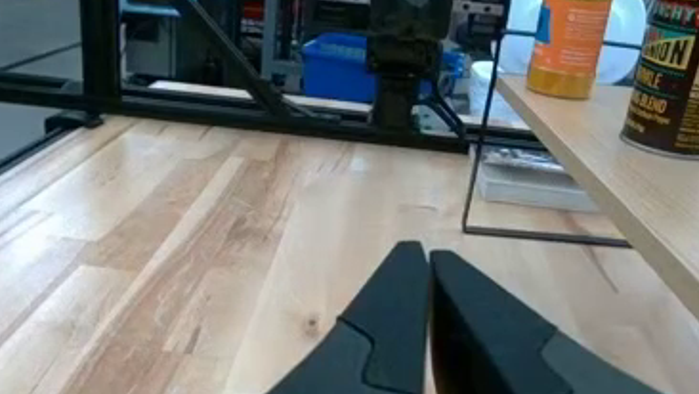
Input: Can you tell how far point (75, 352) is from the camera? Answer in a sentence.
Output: In camera coordinates, point (75, 352) has a depth of 36.6 centimetres.
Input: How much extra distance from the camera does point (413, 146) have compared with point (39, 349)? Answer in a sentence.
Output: The depth gap between point (39, 349) and the farther point (413, 146) is 39.6 centimetres.
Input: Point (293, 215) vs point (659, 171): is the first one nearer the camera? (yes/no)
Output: No.
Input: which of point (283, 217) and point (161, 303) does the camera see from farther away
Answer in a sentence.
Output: Of the pair point (283, 217) and point (161, 303), the one farther out is point (283, 217).
